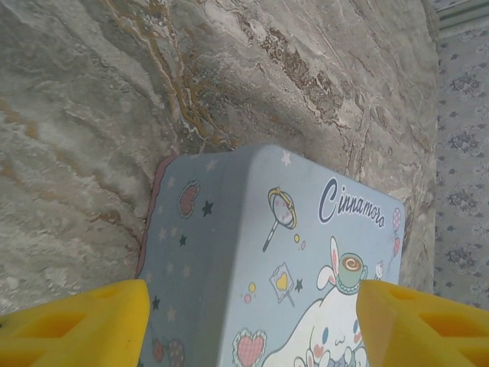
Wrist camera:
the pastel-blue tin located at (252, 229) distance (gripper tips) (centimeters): 2.5
